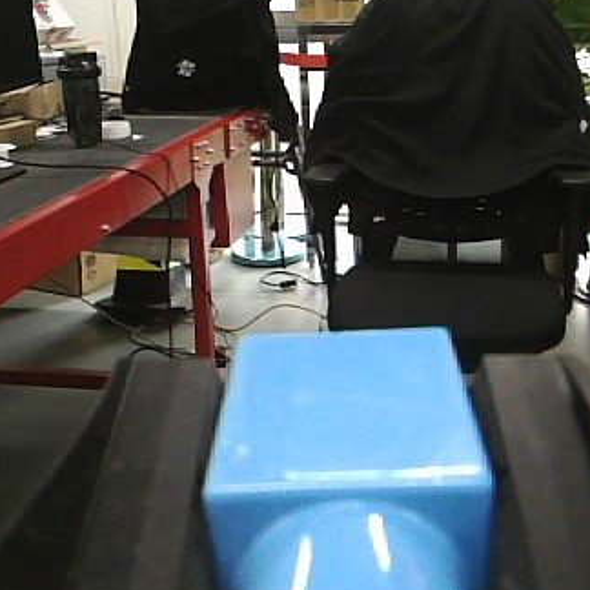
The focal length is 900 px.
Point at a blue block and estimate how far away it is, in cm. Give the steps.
Position in the image: (350, 488)
Edges: (206, 477), (492, 488)
Apparent span = sqrt((492 - 206)^2 + (488 - 477)^2) = 286 px
True span ≈ 2.7 cm
Depth = focal length * true span / apparent span = 900 * 2.7 / 286 = 8.5 cm
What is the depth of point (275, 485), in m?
0.083
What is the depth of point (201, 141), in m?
2.086
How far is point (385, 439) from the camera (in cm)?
8.9
